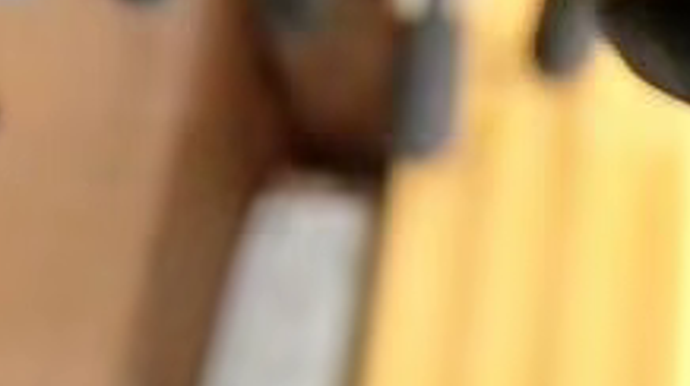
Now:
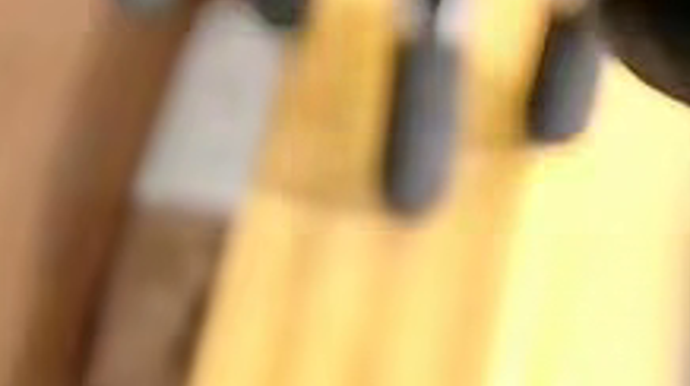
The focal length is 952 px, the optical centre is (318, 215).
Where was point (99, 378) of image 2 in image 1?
out of view
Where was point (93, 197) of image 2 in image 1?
out of view
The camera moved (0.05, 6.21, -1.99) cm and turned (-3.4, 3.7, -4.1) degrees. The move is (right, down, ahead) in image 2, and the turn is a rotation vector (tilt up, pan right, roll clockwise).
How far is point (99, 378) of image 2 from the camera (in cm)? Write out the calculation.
In image 1: out of view, so can't triangulate
Depth ~ 39.3 cm
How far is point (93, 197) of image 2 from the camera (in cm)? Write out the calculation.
In image 1: out of view, so can't triangulate
Depth ~ 38.8 cm
